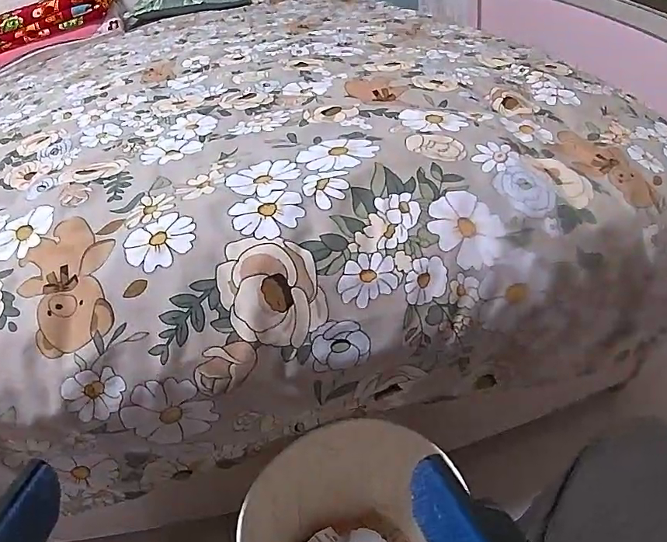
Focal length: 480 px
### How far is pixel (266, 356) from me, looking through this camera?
0.370 meters

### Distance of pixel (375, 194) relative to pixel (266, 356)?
0.172 meters

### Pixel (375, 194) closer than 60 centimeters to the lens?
yes

